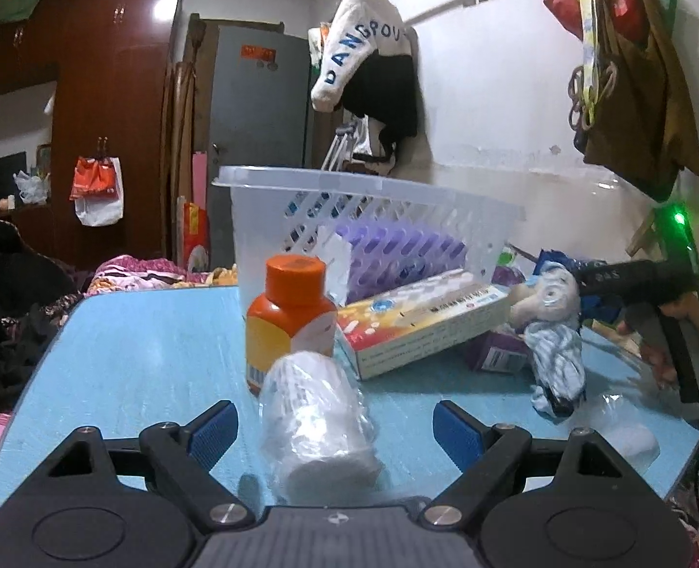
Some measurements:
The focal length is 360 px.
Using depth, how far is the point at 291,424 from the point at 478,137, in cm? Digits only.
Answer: 129.0
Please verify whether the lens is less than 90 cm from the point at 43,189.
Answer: no
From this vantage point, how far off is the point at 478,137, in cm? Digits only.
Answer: 117.7
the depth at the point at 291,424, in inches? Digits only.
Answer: 5.4
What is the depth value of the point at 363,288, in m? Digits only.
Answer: 0.310
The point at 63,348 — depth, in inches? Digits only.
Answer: 8.6
